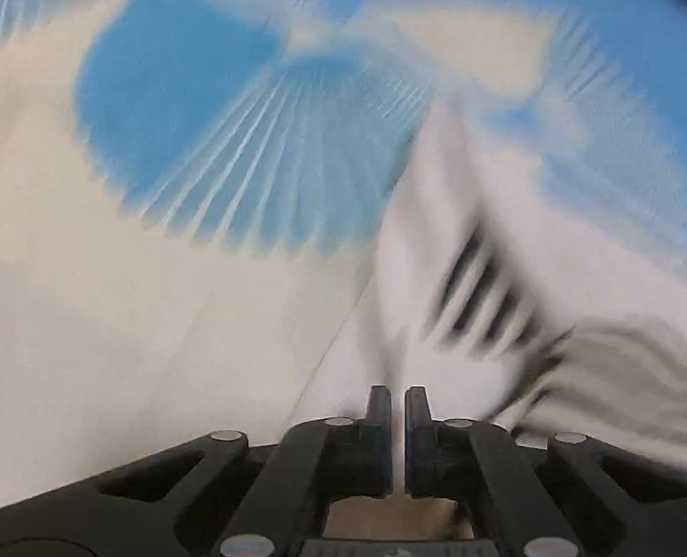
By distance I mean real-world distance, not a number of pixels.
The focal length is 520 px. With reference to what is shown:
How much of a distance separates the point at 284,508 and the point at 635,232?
296mm

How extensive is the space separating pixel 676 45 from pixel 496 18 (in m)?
0.235

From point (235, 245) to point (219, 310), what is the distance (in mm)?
33

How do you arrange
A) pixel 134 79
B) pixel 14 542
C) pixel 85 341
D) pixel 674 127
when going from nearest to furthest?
pixel 14 542, pixel 85 341, pixel 134 79, pixel 674 127

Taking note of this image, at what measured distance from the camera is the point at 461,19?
0.329m

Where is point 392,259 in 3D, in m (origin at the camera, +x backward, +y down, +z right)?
(-0.234, -0.009, 0.022)

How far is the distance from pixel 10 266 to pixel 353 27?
0.809ft

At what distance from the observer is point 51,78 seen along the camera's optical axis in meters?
0.262

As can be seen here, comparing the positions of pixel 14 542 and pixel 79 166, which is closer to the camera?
pixel 14 542

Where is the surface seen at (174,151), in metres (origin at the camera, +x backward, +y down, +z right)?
(-0.253, -0.065, -0.089)

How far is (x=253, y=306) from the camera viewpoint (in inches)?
9.00

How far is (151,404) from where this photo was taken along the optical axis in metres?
0.204

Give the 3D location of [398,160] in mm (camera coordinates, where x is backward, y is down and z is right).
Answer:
(-272, -63, 29)

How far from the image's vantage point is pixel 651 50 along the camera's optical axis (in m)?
0.388

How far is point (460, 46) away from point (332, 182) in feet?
0.483

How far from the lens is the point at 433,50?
12.20 inches

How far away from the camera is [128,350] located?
0.211 meters

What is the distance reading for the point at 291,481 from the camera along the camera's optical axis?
7.9 cm

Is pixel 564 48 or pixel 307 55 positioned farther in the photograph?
pixel 564 48

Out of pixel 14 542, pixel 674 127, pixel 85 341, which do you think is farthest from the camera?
pixel 674 127

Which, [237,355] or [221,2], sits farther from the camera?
[221,2]

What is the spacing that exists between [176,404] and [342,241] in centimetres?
10.9

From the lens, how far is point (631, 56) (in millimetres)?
373
